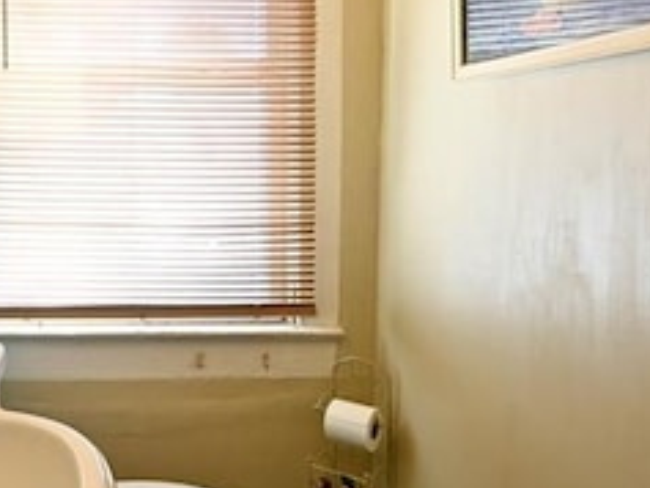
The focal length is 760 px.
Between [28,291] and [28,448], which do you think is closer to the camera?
[28,448]

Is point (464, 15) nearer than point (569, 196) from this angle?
No

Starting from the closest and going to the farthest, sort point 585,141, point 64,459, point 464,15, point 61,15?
1. point 64,459
2. point 585,141
3. point 464,15
4. point 61,15

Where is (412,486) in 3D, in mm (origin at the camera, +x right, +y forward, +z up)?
(190, 1986, -586)

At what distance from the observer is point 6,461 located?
973mm

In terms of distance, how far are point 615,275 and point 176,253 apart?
3.84ft

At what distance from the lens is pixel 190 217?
2.06 metres

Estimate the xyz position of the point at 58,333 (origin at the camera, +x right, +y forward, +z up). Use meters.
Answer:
(-0.71, 1.96, -0.24)

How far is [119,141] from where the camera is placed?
6.50 feet

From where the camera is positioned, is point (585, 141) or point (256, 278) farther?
point (256, 278)

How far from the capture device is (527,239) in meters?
1.46

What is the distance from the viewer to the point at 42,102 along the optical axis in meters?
1.92

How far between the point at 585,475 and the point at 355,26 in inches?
49.8

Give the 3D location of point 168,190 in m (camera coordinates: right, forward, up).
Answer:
(-0.43, 2.04, 0.15)

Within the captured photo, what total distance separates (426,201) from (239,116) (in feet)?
1.80

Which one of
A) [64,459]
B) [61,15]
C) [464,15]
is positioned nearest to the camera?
[64,459]

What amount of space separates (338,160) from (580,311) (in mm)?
944

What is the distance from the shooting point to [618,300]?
1223 mm

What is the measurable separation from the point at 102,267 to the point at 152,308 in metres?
0.18

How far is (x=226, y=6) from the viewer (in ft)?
6.62

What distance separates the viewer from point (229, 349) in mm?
2087

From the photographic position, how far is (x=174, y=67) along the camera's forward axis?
200cm

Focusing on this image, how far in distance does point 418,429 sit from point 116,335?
2.60 feet
